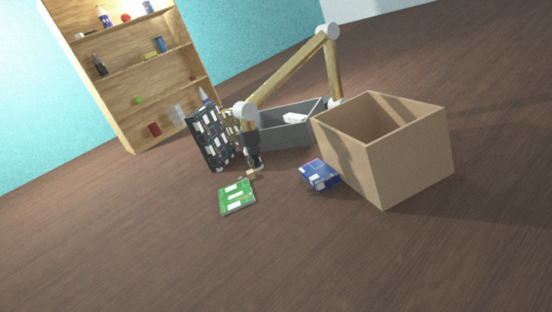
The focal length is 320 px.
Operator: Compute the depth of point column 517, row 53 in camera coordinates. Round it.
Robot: 1.6 meters
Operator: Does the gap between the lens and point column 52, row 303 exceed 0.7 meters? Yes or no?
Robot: Yes
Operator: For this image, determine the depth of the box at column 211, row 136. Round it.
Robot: 1.6 meters
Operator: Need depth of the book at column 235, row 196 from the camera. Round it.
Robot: 1.3 meters
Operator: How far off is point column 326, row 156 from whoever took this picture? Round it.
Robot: 1.2 meters
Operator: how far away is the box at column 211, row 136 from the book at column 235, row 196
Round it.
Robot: 0.4 meters
